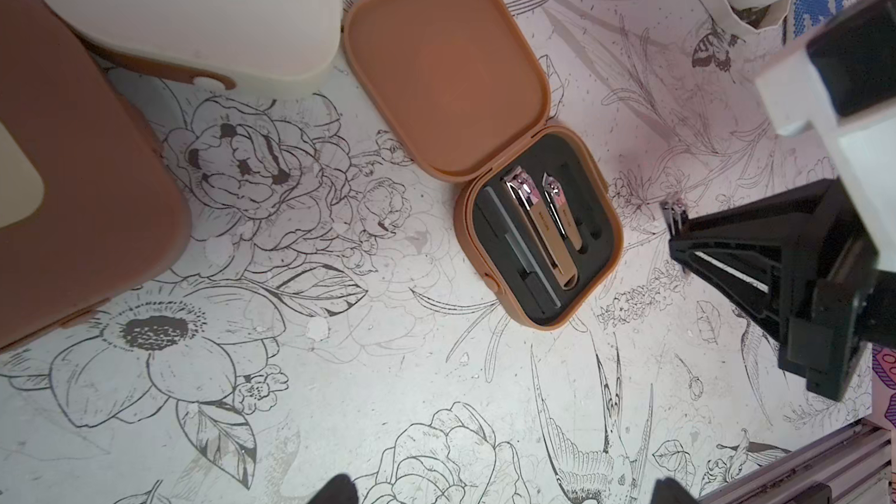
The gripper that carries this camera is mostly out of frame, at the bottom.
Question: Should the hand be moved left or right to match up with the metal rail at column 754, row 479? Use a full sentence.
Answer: To grasp the metal rail at column 754, row 479, the jaws have to slide right.

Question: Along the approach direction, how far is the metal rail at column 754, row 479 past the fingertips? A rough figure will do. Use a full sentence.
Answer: The remaining forward travel before the fingers are even with the metal rail at column 754, row 479 is 21 cm.

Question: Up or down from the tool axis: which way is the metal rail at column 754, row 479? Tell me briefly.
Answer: Shift down.

